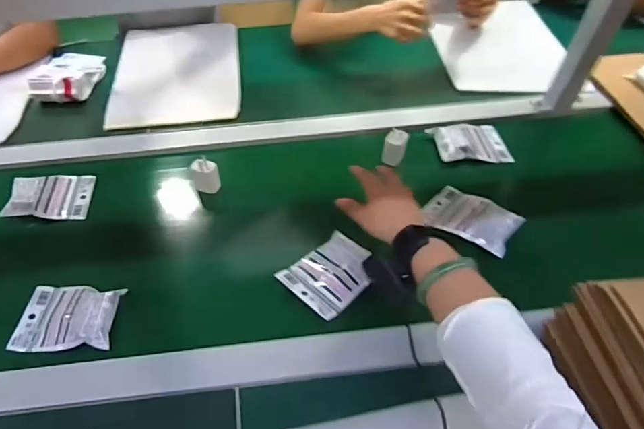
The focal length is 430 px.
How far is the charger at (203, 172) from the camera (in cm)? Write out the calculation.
Edges: (205, 156), (205, 193)
True size ~ 6.3 cm
Size in the image = 193 - 156 = 37 px
Depth = focal length * true size / size in the image = 430 * 6.3 / 37 = 73.2 cm
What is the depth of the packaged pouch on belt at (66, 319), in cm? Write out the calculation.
Edges: (6, 349), (127, 289)
True size ~ 18.0 cm
Size in the image = sqrt((127 - 6)**2 + (349 - 289)**2) = 135 px
Depth = focal length * true size / size in the image = 430 * 18.0 / 135 = 57.3 cm
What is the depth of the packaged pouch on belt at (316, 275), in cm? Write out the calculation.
Edges: (357, 243), (301, 300)
True size ~ 11.1 cm
Size in the image = sqrt((357 - 301)**2 + (300 - 243)**2) = 80 px
Depth = focal length * true size / size in the image = 430 * 11.1 / 80 = 59.7 cm
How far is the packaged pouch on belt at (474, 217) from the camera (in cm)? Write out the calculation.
Edges: (430, 199), (511, 237)
True size ~ 13.8 cm
Size in the image = sqrt((511 - 430)**2 + (237 - 199)**2) = 89 px
Depth = focal length * true size / size in the image = 430 * 13.8 / 89 = 66.7 cm
